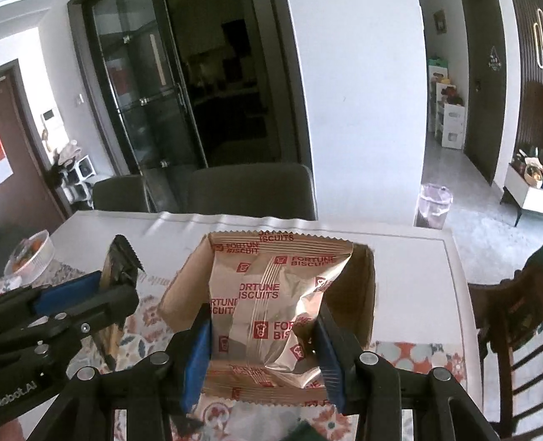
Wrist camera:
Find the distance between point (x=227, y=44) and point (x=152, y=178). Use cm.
about 119.3 cm
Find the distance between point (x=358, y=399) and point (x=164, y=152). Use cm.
about 192.3 cm
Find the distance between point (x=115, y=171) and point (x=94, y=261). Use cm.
about 148.6 cm
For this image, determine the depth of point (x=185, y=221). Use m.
about 0.698 m
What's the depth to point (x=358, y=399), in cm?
about 5.8 cm
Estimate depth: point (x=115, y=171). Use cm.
about 179.4 cm
